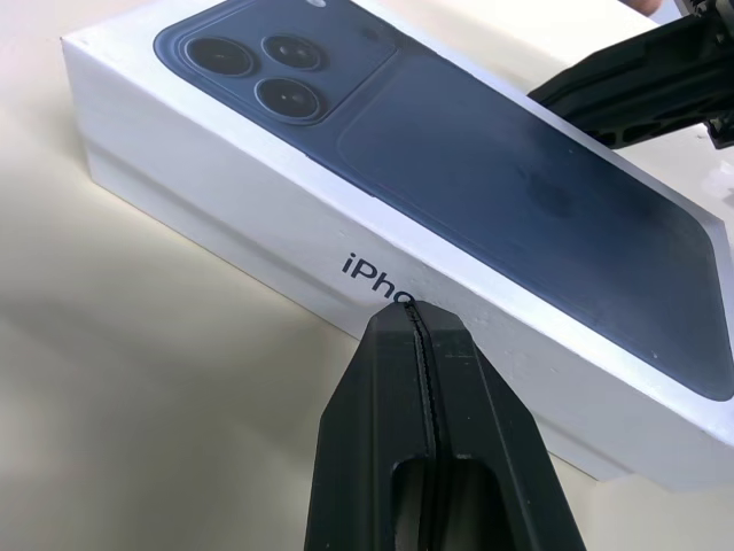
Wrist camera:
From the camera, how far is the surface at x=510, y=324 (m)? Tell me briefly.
0.091 metres or so.
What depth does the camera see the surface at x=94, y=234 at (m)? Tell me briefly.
Around 0.112 metres.
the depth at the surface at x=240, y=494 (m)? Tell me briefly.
Estimated at 0.090 metres.
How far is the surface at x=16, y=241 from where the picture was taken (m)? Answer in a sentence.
That's 0.103 metres.
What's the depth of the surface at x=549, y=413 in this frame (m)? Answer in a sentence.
It's roughly 0.108 metres from the lens.
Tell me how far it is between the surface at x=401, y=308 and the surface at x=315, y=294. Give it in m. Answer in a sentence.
I'd say 0.028 metres.
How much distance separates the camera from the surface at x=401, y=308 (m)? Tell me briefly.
About 0.093 metres from the camera.
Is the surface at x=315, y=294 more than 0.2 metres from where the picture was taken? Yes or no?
No.
